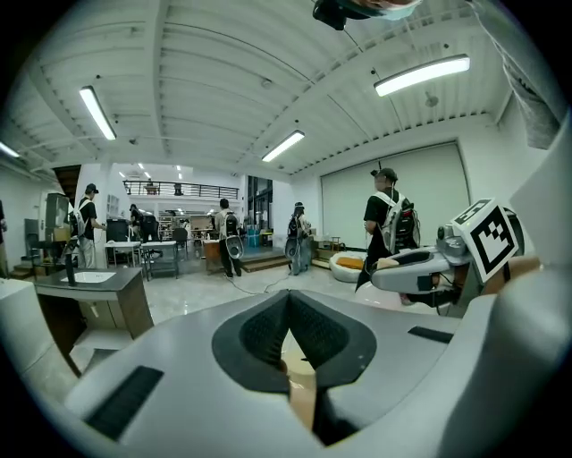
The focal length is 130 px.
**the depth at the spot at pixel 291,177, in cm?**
480.1 cm

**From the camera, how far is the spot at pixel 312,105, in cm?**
163.3 cm

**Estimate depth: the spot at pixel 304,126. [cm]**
225.6 cm

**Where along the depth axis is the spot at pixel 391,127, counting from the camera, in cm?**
190.7 cm

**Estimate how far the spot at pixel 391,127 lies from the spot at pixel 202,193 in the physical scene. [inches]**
260.5 in

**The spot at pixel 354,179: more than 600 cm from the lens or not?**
Nope

